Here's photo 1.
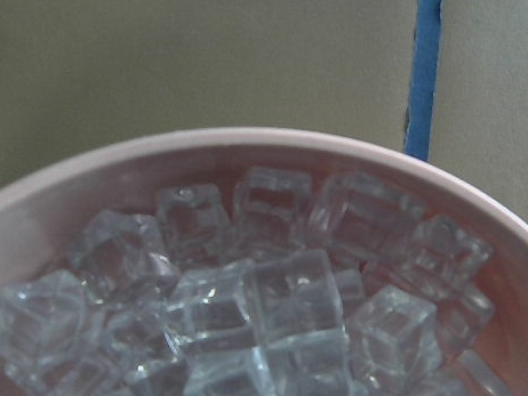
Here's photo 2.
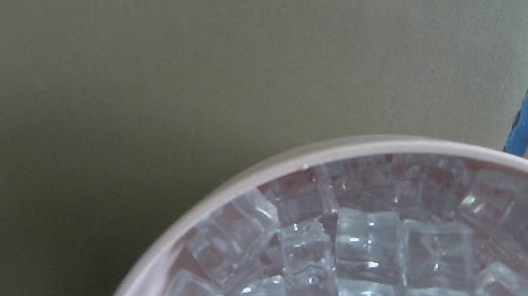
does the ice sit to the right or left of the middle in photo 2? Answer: Right
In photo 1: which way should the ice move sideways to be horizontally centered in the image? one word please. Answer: Left
